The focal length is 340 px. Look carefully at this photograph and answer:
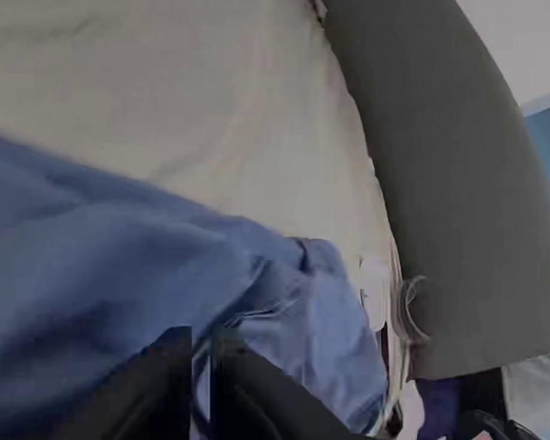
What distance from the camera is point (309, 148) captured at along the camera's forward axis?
50.1cm

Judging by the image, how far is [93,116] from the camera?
0.171 m

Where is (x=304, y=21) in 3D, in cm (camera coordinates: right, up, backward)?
(10.0, 53.9, -83.9)

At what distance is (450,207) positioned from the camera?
0.885m

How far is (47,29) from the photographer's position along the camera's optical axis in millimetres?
148

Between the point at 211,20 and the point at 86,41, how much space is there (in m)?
0.206

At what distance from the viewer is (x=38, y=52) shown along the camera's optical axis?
0.141 metres

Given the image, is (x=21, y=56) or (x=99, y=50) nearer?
(x=21, y=56)

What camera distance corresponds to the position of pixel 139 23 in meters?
0.226

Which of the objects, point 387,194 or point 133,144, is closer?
point 133,144

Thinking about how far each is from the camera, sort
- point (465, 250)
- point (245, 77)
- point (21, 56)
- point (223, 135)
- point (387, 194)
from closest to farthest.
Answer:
point (21, 56) < point (223, 135) < point (245, 77) < point (465, 250) < point (387, 194)

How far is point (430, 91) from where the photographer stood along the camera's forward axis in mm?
957

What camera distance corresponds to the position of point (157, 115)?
222mm

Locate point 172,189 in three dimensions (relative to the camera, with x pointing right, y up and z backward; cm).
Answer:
(-6.7, 2.0, -21.8)

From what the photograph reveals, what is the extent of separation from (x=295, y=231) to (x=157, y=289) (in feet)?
0.798

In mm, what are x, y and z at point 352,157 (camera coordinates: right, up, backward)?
(179, 138, -759)

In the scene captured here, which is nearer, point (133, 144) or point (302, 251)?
point (133, 144)

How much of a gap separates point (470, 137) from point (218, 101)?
2.803 ft

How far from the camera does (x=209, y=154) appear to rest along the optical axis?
0.268 m

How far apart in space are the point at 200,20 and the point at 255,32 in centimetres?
16.1

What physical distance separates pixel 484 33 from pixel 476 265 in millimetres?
816

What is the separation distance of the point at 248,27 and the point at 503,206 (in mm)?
796

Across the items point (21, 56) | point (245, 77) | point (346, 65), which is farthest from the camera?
point (346, 65)
